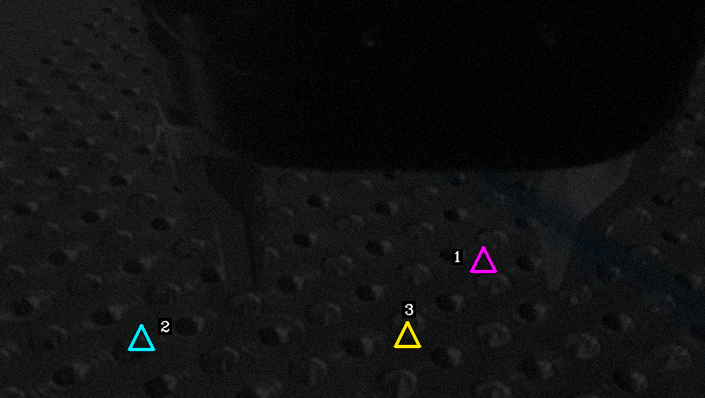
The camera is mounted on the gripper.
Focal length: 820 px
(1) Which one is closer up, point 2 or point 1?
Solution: It's point 2.
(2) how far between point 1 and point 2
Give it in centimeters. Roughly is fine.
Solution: It's about 9 cm.
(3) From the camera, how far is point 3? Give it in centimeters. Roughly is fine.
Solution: Maybe 19 cm.
